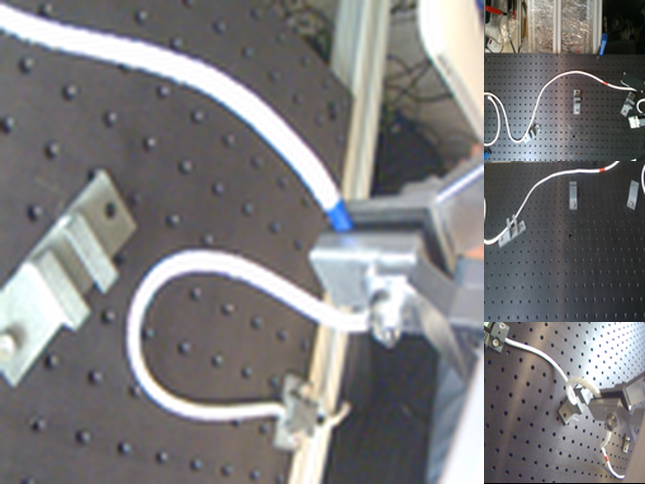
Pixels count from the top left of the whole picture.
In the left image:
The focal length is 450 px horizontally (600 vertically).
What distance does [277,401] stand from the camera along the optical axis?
11.79 inches

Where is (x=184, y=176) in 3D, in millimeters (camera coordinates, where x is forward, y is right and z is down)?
(254, -33, -28)

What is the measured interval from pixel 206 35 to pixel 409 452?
45.6cm

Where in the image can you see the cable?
[227, 86]

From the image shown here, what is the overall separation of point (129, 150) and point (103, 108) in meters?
0.02

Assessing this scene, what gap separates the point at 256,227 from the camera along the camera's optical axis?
28.8 cm

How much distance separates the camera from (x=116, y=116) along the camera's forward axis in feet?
0.75

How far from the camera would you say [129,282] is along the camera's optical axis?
232 millimetres

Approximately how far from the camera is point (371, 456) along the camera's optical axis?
522 millimetres

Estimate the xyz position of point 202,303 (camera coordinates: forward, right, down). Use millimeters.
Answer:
(261, -24, 27)

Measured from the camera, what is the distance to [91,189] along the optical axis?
0.21 m

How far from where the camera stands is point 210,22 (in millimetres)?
266

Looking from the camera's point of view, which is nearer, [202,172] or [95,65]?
[95,65]

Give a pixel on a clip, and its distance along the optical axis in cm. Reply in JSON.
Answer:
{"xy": [52, 277], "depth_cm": 17.9}

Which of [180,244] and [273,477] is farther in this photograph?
[273,477]

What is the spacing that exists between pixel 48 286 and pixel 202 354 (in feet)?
0.35

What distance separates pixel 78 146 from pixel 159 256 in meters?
0.06

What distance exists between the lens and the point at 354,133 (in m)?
0.36

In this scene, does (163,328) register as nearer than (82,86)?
No
